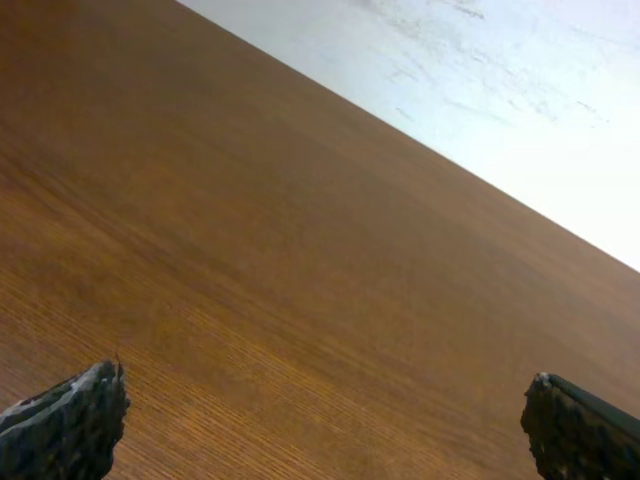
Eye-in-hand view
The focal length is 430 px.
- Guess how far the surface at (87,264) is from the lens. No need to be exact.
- approx. 273 millimeters
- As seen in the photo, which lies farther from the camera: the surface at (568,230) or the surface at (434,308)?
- the surface at (568,230)
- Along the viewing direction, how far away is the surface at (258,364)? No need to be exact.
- approx. 269 millimeters
